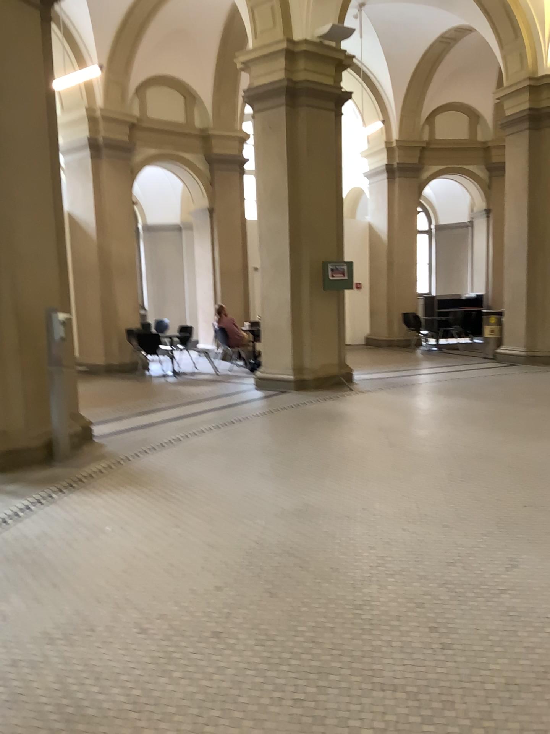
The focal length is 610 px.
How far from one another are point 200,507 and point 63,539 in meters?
0.88

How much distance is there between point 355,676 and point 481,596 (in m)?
0.84

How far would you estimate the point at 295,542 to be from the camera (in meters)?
3.44

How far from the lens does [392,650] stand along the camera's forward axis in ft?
7.84

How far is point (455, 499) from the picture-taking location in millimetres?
4039

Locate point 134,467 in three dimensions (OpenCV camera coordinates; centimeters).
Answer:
(-114, 82, 490)

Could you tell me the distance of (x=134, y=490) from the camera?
14.4 feet

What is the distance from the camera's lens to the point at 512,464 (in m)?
4.68

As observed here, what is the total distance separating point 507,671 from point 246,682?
96 cm

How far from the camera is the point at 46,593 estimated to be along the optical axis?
116 inches

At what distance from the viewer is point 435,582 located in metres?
2.92

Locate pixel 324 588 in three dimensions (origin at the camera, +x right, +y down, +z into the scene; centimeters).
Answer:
(23, 106, 291)

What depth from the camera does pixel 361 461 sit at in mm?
4898

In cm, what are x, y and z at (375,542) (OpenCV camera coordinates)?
(55, 99, 341)

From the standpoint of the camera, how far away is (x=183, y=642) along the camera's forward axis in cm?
250

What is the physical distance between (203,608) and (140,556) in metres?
0.69
